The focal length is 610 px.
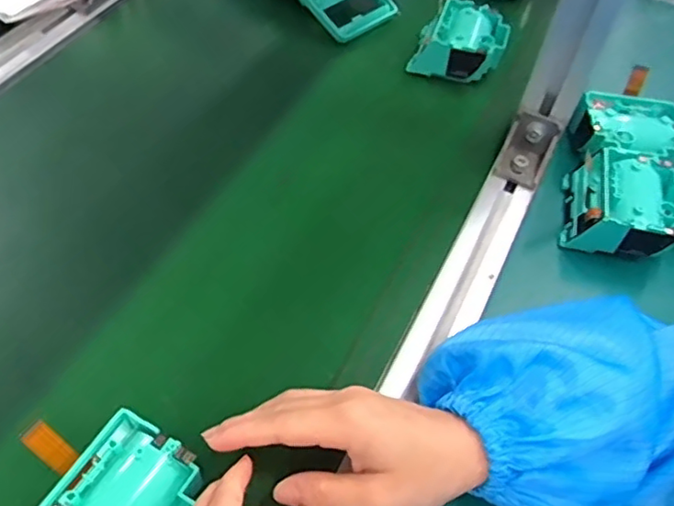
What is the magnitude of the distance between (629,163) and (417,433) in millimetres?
278

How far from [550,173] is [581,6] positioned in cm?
12.4

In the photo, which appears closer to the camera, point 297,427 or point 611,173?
point 297,427

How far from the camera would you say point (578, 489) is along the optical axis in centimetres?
30.7

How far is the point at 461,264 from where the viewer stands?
0.445m

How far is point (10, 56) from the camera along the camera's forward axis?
0.543 meters

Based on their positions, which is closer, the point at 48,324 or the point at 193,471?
the point at 193,471

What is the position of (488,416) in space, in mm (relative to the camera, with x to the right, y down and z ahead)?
(78, 84, 316)

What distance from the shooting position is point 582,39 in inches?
18.00

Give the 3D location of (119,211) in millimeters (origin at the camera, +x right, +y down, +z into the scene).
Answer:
(-250, -48, 704)

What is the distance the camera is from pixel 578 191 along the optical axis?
1.514 ft

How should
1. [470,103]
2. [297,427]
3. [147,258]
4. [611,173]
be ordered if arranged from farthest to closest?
[147,258] > [470,103] > [611,173] > [297,427]

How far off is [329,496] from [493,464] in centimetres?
8.3

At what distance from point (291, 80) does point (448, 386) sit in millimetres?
348

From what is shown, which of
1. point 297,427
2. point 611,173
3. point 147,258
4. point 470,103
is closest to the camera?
point 297,427

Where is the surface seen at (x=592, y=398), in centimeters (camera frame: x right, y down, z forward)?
(12.8, 7.3, 30.9)

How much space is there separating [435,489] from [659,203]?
272 millimetres

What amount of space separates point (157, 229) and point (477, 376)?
47.9cm

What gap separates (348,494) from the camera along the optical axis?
0.295m

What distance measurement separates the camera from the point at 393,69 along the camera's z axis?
1.894 feet

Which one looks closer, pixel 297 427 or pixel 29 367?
pixel 297 427

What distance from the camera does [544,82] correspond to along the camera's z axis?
1.571 feet

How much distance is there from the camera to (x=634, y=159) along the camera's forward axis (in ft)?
1.486
